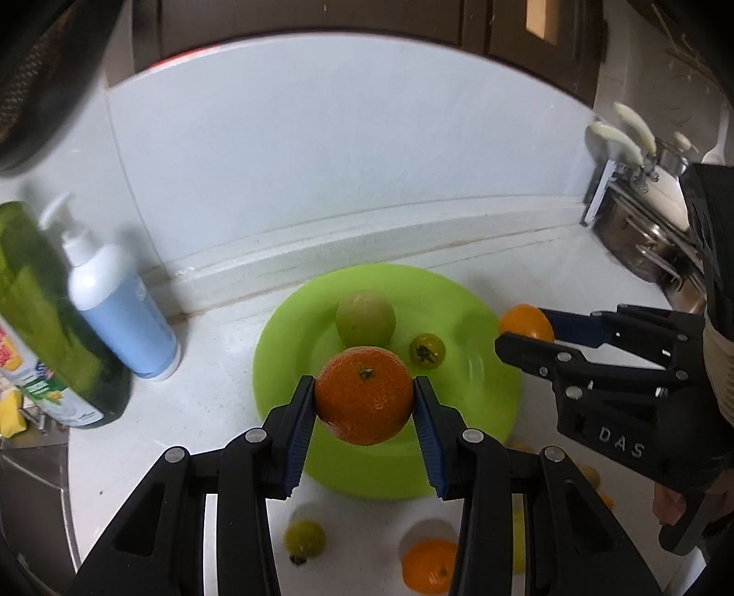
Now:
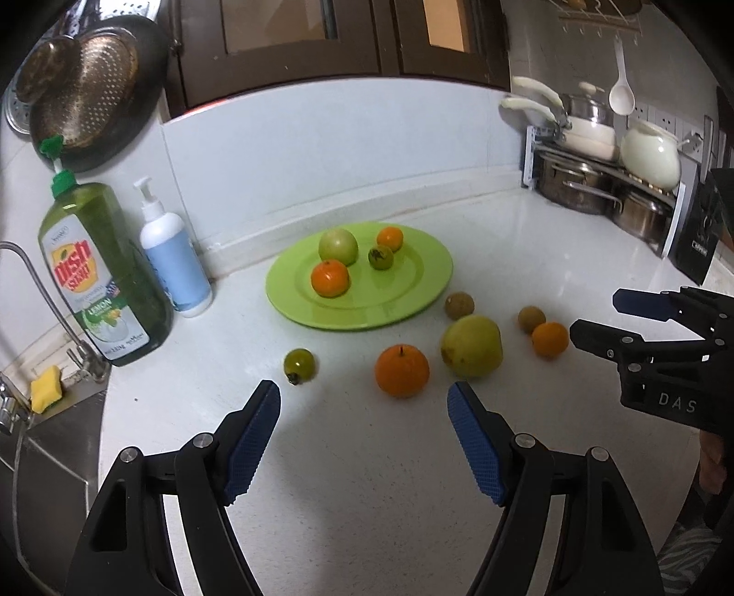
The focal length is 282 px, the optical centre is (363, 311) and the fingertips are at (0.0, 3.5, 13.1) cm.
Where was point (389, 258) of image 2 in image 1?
[440, 356]
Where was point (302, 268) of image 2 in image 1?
[312, 332]
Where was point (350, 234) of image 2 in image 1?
[385, 303]
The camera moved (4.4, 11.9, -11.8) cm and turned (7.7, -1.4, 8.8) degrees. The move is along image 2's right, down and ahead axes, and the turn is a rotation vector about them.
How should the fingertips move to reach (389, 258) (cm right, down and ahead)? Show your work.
Match in image 1: (440, 356)
Lens distortion: small
Corrected for the turn = (440, 356) rotated by (-7.7, 1.4, -8.8) degrees = (459, 383)
Shift in y = 383 − 258 = 125 px
Pixels from centre = 383 − 311 = 72 px
Depth = (focal length × move down − pixels from centre × move ahead) ÷ shift = (282 × 11.9 − 72 × (-11.8)) ÷ 125 = (3355.8 − (-849.6)) ÷ 125 = 4205.4 ÷ 125 = 33.6 cm
Right of the camera = (x − centre x) × depth ÷ focal length = (389 − 363) × 33.6 ÷ 282 = 3.1 cm
Down from the camera = (y − centre y) × depth ÷ focal length = (258 − 311) × 33.6 ÷ 282 = -6.3 cm
From the fingertips = (right, down, depth) − fingertips = (3.1, -6.3, 33.6) − (0.0, 3.5, 13.1) = (3.1, -9.8, 20.5) cm
Would closing now pinch that exact spot? no
